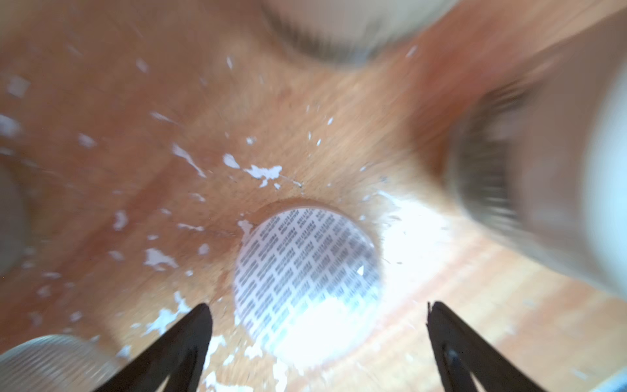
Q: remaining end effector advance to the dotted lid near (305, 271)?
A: 0.028 meters.
